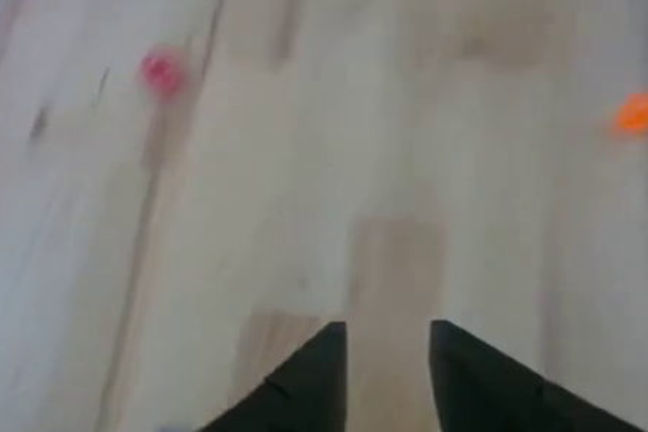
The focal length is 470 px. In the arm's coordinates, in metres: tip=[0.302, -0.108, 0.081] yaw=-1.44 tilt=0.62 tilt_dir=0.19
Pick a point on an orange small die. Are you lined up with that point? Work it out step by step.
Orange small die: pixel (641, 110)
Where the gripper would land if lowered straight down: (383, 360)
Error right in the image: about 0.120 m
Error up in the image: about 0.110 m
Image right, in the arm's axes = (cos(yaw), sin(yaw)) = (cos(-1.44), sin(-1.44)) = (0.130, -0.991)
Image up, in the arm's axes = (-sin(yaw), cos(yaw)) = (0.991, 0.130)
Move = error right * image right + error up * image up = 0.120 * (0.130, -0.991) + 0.110 * (0.991, 0.130) = (0.125, -0.105) m
Goal = tip + move = (0.302, -0.108) + (0.125, -0.105) = (0.427, -0.213) m
Distance to move = sqrt(0.125^2 + (-0.105)^2) = 0.163 m
Lined up (within 0.02 m)? 0.163 >= 0.02, so no
